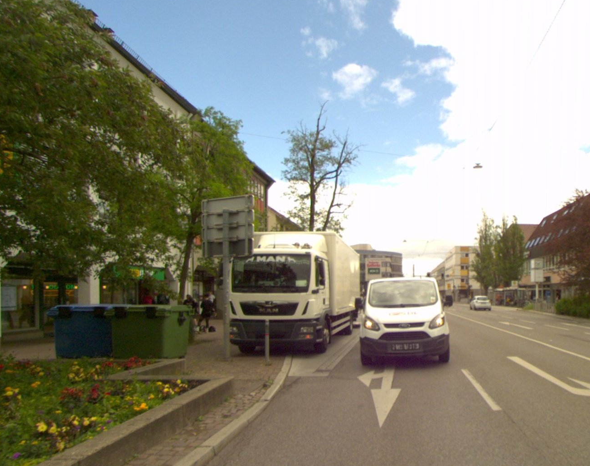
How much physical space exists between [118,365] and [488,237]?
72671mm

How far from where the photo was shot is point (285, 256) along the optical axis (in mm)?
10709

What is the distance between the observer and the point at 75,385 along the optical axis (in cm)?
706

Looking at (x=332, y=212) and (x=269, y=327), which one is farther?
(x=332, y=212)

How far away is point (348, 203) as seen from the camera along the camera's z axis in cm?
3372

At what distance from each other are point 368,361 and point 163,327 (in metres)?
3.98

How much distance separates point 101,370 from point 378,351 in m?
5.09

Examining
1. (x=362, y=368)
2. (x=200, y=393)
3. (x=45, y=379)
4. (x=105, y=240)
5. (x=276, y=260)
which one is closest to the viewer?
(x=200, y=393)

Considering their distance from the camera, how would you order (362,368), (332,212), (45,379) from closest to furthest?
(45,379)
(362,368)
(332,212)

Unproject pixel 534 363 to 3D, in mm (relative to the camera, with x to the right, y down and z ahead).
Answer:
(5261, 2851, 7896)

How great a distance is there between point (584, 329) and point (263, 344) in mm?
15166

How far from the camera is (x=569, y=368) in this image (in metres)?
7.16

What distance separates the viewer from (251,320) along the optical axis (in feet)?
34.2

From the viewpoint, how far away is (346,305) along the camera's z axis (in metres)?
14.4

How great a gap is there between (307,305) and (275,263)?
1861 millimetres

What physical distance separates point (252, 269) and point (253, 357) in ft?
7.93

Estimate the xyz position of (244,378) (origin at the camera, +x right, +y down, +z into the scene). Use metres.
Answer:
(-0.93, 2.88, 8.32)

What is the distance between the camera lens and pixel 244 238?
997 cm

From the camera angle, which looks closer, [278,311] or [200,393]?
[200,393]

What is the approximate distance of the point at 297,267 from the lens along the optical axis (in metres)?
10.5

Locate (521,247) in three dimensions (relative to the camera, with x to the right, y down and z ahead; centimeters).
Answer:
(2968, 151, 4917)

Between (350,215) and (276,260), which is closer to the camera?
(276,260)

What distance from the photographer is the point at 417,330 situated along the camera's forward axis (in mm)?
8534
